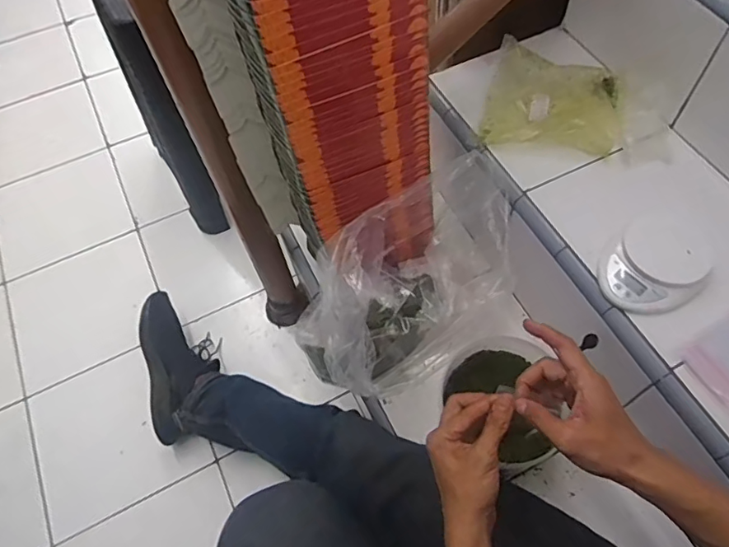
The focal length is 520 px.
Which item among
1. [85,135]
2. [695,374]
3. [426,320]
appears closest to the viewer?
[695,374]

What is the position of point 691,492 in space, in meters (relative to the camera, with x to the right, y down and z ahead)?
(0.272, 0.182, 0.411)

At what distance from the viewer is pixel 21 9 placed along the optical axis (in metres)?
1.785

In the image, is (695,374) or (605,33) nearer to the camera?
(695,374)

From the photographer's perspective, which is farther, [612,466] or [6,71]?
[6,71]

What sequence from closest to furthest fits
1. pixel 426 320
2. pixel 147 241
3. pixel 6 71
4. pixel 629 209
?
1. pixel 629 209
2. pixel 426 320
3. pixel 147 241
4. pixel 6 71

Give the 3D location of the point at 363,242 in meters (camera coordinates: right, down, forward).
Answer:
(0.000, -0.038, 0.640)

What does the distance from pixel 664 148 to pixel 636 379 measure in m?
0.355

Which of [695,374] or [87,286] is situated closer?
[695,374]

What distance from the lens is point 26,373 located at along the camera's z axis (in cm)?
112.7

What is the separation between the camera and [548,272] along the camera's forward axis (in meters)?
0.696

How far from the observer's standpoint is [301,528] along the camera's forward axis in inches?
18.02

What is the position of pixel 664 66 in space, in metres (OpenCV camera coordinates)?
(0.438, -0.303, 0.727)

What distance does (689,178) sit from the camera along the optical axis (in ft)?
2.292

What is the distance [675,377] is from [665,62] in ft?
1.505

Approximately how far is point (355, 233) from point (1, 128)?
1.327 metres

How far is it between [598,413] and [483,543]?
156 mm

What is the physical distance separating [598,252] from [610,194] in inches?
3.42

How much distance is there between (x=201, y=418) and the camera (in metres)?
0.947

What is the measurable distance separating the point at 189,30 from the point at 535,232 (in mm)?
483

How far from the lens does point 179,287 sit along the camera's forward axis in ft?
3.930

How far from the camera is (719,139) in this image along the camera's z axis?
26.73 inches

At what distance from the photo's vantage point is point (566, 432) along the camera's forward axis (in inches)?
17.73
